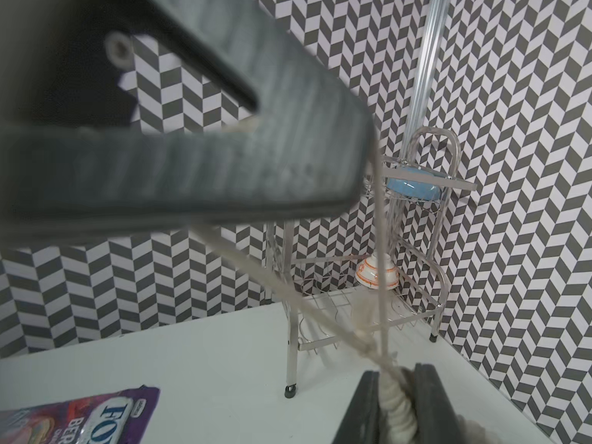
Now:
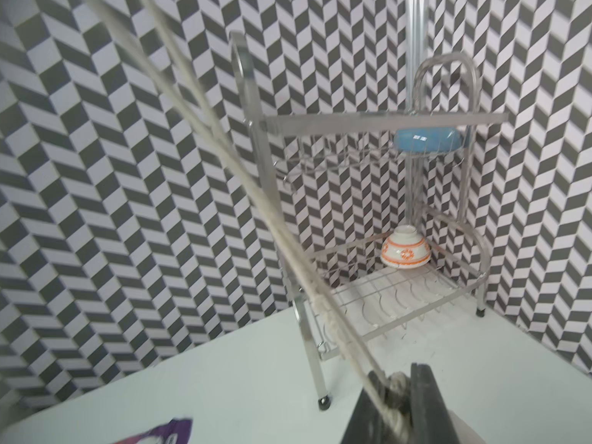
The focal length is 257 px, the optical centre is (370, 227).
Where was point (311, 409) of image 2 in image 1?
[278, 395]
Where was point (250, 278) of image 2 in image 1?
[231, 271]
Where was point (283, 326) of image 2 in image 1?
[256, 322]
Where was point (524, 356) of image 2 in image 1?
[463, 379]
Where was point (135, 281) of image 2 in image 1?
[125, 250]
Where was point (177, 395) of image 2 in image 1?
[144, 368]
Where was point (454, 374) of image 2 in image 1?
hidden
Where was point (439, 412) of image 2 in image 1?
on the gripper
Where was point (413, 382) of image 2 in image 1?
on the gripper
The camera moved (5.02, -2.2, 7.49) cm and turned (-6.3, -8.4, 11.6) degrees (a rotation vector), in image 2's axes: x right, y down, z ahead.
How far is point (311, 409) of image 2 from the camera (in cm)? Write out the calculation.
In image 1: (278, 395)
Lens distortion: small, but non-square pixels can throw off triangulation
Estimated depth ≈ 35.8 cm
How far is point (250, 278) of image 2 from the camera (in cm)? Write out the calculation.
In image 1: (231, 271)
Lens distortion: small
Corrected for the turn = (231, 271) rotated by (6.3, 8.4, -11.6) degrees = (286, 262)
Disparity in x = 286 − 250 = 36 px
Pixels from centre = 286 − 370 = -84 px
Depth = (focal length × move right − pixels from centre × move ahead) / disparity = (257 × 5.02 − (-84) × 7.49) / 36 = (1290.14 − (-629.16)) / 36 = 1919.3 / 36 = 53.3 cm
